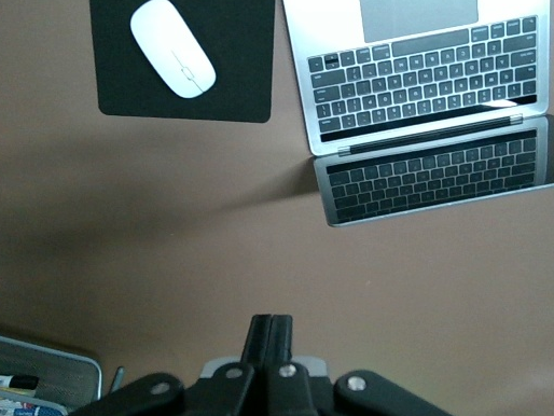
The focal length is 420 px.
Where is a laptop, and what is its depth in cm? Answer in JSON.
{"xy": [420, 46], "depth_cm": 48.4}
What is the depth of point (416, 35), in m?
0.480
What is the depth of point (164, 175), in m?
0.523
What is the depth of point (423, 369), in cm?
64.1
